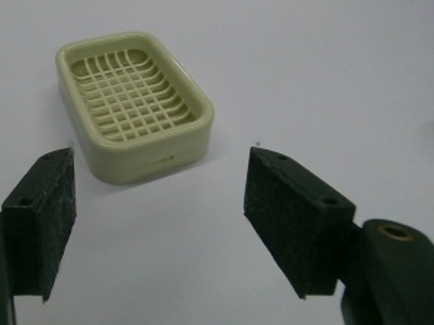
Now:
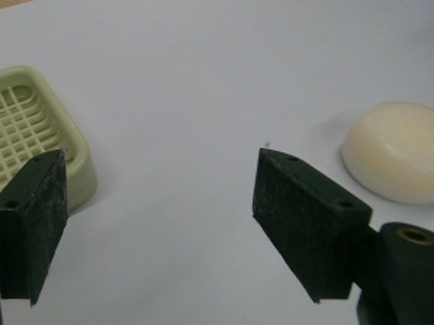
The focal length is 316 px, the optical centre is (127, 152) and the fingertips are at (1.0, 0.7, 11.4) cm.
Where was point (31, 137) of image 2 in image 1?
[149, 95]
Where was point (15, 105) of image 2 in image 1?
[130, 66]
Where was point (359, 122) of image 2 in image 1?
out of view
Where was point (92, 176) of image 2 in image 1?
[208, 136]
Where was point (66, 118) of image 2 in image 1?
[188, 80]
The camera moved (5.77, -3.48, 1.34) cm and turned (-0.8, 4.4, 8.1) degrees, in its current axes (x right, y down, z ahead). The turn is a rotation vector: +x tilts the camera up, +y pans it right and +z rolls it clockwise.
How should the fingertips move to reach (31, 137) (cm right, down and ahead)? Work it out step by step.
Match in image 1: (149, 95)
Lens distortion: small
Without the rotation = (149, 95) rotated by (0.8, -4.4, -8.1) degrees = (116, 90)
Disparity in x = 116 − 31 = 85 px
Pixels from centre = 116 − 127 = -11 px
Depth = (focal length × move right − pixels from centre × move ahead) / disparity = (316 × 5.77 − (-11) × 1.34) / 85 = (1823.32 − (-14.74)) / 85 = 1838.06 / 85 = 21.6 cm
Right of the camera = (x − centre x) × depth / focal length = (31 − 127) × 21.6 / 316 = -6.6 cm
Down from the camera = (y − centre y) × depth / focal length = (137 − 152) × 21.6 / 316 = -1.0 cm
From the fingertips = (right, down, depth) − fingertips = (-6.6, -1.0, 21.6) − (1.0, 0.7, 11.4) = (-7.6, -1.7, 10.2) cm
Between the fingers? no
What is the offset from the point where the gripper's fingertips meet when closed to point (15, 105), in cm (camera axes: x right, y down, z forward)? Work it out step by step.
Match in image 1: (130, 66)
Lens distortion: small
Without the rotation = (130, 66) rotated by (0.8, -4.4, -8.1) degrees = (93, 63)
Disparity in x = 93 − 15 = 78 px
Pixels from centre = 93 − 127 = -34 px
Depth = (focal length × move right − pixels from centre × move ahead) / disparity = (316 × 5.77 − (-34) × 1.34) / 78 = (1823.32 − (-45.56)) / 78 = 1868.88 / 78 = 24.0 cm
Right of the camera = (x − centre x) × depth / focal length = (15 − 127) × 24.0 / 316 = -8.5 cm
Down from the camera = (y − centre y) × depth / focal length = (105 − 152) × 24.0 / 316 = -3.6 cm
From the fingertips = (right, down, depth) − fingertips = (-8.5, -3.6, 24.0) − (1.0, 0.7, 11.4) = (-9.5, -4.3, 12.6) cm
Between the fingers? no
